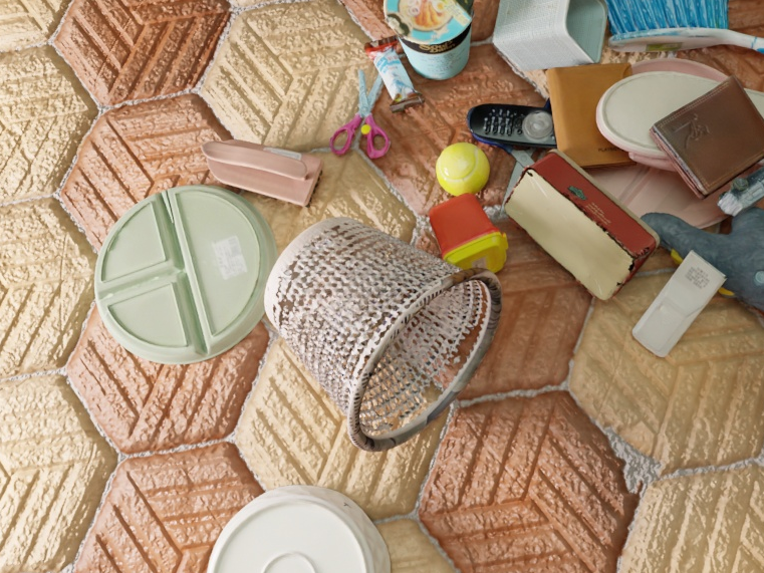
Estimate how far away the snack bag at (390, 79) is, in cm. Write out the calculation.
Opposite edges: (378, 40), (407, 107)
Physical size across the view: about 9.3 cm
Size in the image = sqrt((407 - 378)^2 + (107 - 40)^2) = 73 px
Focal length: about 920 px
Depth = focal length * physical size / size in the image = 920 * 9.3 / 73 = 117.2 cm
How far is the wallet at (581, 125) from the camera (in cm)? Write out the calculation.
Opposite edges: (588, 64), (588, 168)
Physical size across the view: about 12.4 cm
Size in the image = 168 - 64 = 104 px
Depth = focal length * physical size / size in the image = 920 * 12.4 / 104 = 109.7 cm
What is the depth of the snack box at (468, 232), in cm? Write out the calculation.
Opposite edges: (433, 232), (505, 233)
Physical size across the view: about 8.3 cm
Size in the image = sqrt((505 - 433)^2 + (233 - 232)^2) = 72 px
Depth = focal length * physical size / size in the image = 920 * 8.3 / 72 = 106.1 cm
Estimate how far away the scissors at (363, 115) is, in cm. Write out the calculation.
Opposite edges: (363, 72), (364, 151)
Physical size across the view: about 10.1 cm
Size in the image = sqrt((364 - 363)^2 + (151 - 72)^2) = 79 px
Depth = focal length * physical size / size in the image = 920 * 10.1 / 79 = 117.6 cm
